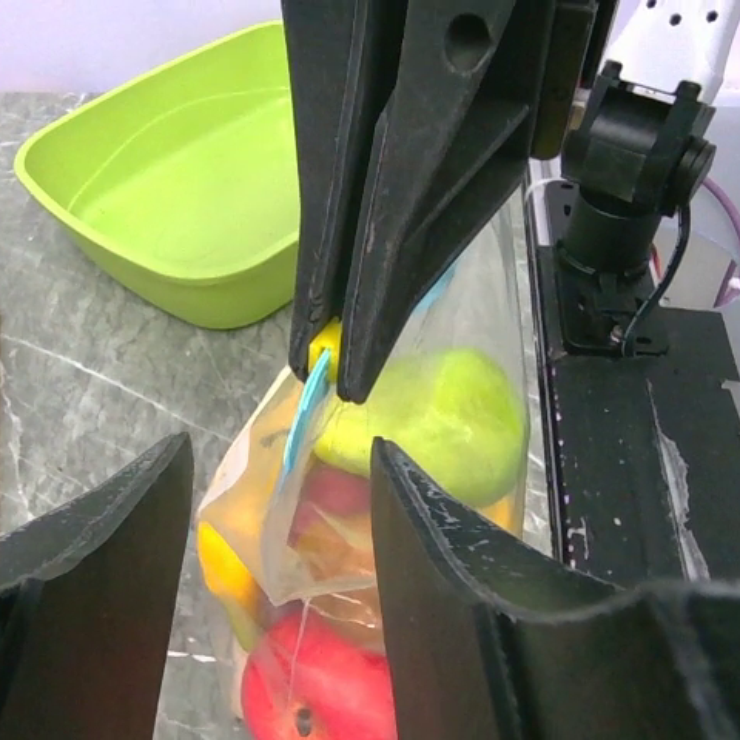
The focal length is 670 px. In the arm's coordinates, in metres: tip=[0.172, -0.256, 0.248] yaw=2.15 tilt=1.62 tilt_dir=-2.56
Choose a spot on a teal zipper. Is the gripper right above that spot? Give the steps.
Teal zipper: at (310, 404)
Going straight down, the gripper lands at: (325, 666)
Offset right in the picture ≈ 0.007 m (as if seen from straight overhead; perspective puts the point's pixel left of the landing spot)
Offset up in the picture ≈ 0.010 m
Picture right, in the arm's axes = (cos(yaw), sin(yaw)) = (cos(2.15), sin(2.15)) = (-0.547, 0.837)
Picture up, in the arm's axes = (-sin(yaw), cos(yaw)) = (-0.837, -0.547)
Move = offset right · picture right + offset up · picture up = 0.007 · (-0.547, 0.837) + 0.010 · (-0.837, -0.547) = (-0.012, 0.000) m
Target = tip + move = (0.172, -0.256) + (-0.012, 0.000) = (0.160, -0.256) m
Distance to move = √((-0.012)² + 0.000²) = 0.012 m
Lined up (within 0.02 m)? 0.012 < 0.02, so yes
